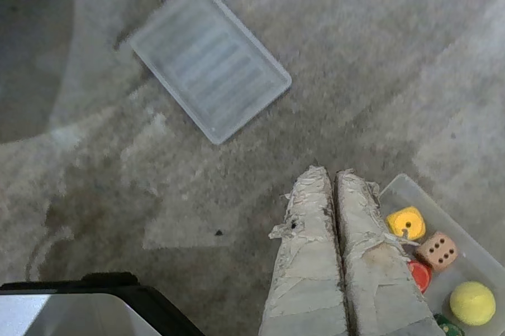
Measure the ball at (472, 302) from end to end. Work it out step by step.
Real size: about 6.4 cm
Edge pixels: (460, 320), (485, 286)
Size in pixels = sqrt((485 - 460)^2 + (320 - 286)^2) = 42 px
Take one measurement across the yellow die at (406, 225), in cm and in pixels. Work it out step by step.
Real size: about 4.9 cm
Edge pixels: (400, 210), (413, 240)
Size in pixels = sqrt((413 - 400)^2 + (240 - 210)^2) = 33 px
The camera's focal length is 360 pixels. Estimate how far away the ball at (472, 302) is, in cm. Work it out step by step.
Depth = focal length * real size / size in pixels = 360 * 6.4 / 42 = 54.9 cm
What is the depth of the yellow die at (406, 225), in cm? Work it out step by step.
Depth = focal length * real size / size in pixels = 360 * 4.9 / 33 = 53.5 cm
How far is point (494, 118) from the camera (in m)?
0.62
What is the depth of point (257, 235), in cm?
61.9
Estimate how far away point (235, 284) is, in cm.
61.1
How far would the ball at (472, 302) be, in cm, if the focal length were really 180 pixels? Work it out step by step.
Depth = focal length * real size / size in pixels = 180 * 6.4 / 42 = 27.4 cm
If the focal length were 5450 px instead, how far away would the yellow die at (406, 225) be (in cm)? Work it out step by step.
Depth = focal length * real size / size in pixels = 5450 * 4.9 / 33 = 809.2 cm
